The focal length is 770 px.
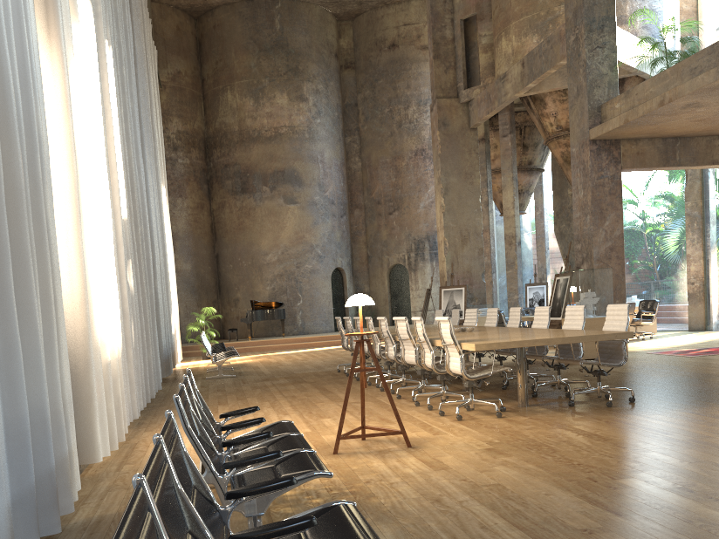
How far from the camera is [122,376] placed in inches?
291

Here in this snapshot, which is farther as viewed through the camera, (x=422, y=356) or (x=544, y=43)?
(x=544, y=43)

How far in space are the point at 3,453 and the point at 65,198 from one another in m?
3.06

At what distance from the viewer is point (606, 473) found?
485 cm

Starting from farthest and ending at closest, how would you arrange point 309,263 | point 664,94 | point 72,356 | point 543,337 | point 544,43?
point 309,263
point 544,43
point 664,94
point 543,337
point 72,356

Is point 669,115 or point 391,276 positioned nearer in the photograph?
point 669,115

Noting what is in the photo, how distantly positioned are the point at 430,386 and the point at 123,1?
7630 millimetres

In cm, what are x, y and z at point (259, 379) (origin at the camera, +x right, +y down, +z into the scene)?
(-178, 196, 1351)

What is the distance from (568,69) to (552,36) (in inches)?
61.6

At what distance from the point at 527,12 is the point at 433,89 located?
369 centimetres

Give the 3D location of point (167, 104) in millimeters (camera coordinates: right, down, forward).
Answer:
(-6384, -5440, 26420)

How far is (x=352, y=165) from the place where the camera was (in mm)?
29112

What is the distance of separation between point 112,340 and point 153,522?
5.73 metres

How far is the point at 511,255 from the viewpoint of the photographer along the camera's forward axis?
2029 centimetres

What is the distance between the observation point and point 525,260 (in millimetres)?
44189

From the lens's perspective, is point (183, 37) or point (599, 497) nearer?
point (599, 497)

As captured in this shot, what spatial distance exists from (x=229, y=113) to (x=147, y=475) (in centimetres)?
2620

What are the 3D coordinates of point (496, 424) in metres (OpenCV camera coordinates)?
(1.28, 1.44, 7.04)

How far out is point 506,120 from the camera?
67.0 ft

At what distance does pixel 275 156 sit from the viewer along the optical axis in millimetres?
26616

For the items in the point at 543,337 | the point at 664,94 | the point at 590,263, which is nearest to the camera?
the point at 543,337

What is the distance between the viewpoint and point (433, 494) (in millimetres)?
4561

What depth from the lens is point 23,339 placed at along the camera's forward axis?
392 cm
